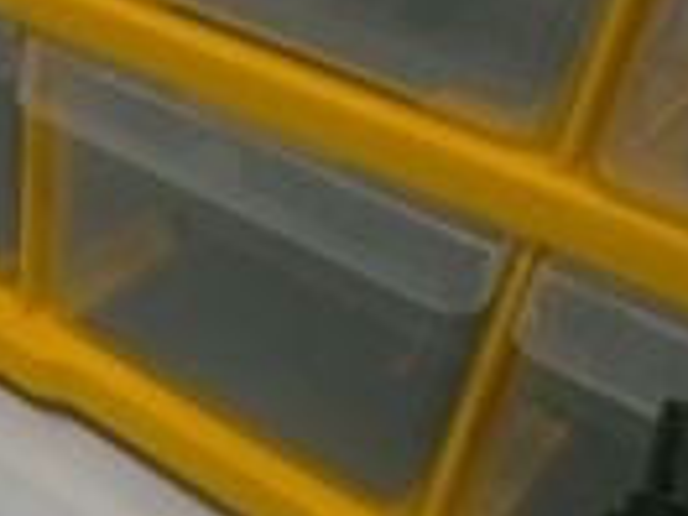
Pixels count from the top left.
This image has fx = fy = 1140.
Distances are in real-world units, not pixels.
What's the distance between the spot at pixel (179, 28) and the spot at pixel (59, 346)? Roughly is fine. About 10 centimetres
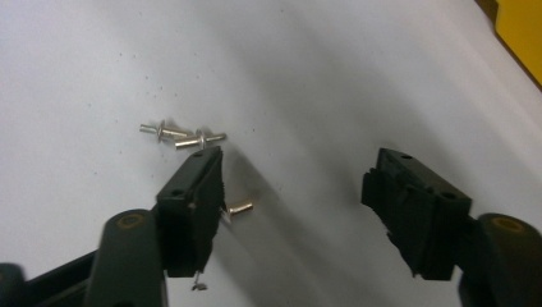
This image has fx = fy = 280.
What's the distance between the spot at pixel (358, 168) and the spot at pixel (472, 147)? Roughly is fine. About 5 centimetres
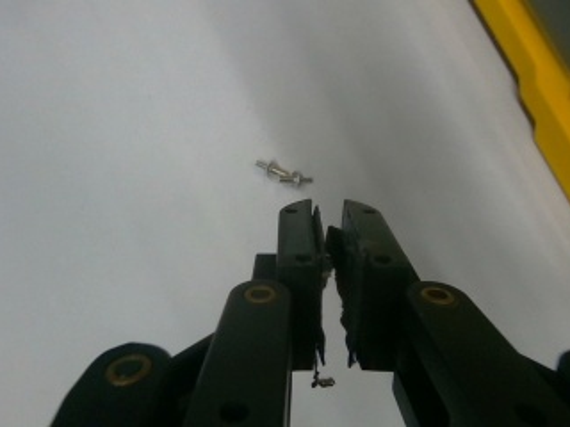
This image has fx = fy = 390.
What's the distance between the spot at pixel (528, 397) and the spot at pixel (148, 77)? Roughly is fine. About 22 centimetres
